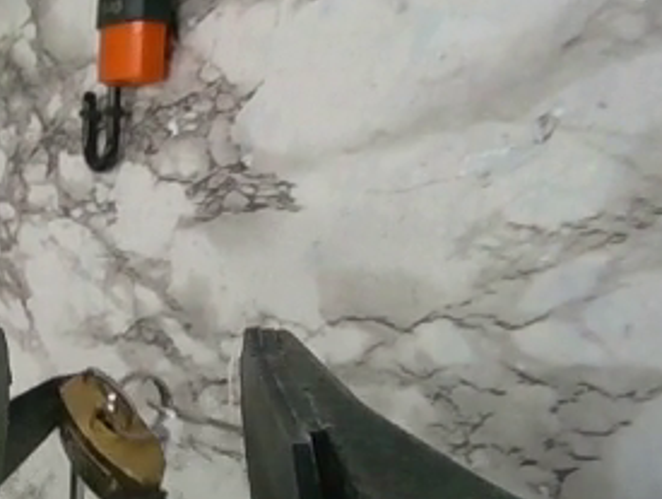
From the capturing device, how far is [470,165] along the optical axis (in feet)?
1.016

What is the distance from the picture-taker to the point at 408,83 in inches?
13.03

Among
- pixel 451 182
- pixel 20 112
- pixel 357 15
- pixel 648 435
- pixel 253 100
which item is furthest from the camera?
pixel 20 112

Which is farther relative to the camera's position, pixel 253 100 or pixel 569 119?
pixel 253 100

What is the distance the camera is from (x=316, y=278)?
0.351 m

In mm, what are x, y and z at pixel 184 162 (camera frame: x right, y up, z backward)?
(-65, 38, -412)

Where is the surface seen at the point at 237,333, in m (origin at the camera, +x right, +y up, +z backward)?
(-0.038, -0.033, -0.377)

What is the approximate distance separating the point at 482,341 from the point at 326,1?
0.473 ft

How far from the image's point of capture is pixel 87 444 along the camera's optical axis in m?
0.207

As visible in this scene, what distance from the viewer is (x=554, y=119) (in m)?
0.292

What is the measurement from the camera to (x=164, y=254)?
41.6 cm

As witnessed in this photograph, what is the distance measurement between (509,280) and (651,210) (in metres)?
0.046

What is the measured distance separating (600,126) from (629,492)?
3.92 inches

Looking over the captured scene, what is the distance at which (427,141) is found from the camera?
12.70 inches

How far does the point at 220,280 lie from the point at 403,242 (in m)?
0.094

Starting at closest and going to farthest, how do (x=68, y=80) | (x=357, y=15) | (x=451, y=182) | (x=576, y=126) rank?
(x=576, y=126) → (x=451, y=182) → (x=357, y=15) → (x=68, y=80)

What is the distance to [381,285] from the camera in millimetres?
329

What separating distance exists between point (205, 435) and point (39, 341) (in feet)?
0.472

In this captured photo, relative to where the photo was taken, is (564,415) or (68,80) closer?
(564,415)

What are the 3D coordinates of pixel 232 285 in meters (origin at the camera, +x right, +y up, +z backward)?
(-0.040, -0.014, -0.382)

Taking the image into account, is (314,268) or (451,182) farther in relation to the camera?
(314,268)

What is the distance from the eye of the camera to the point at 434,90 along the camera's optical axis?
1.057 feet
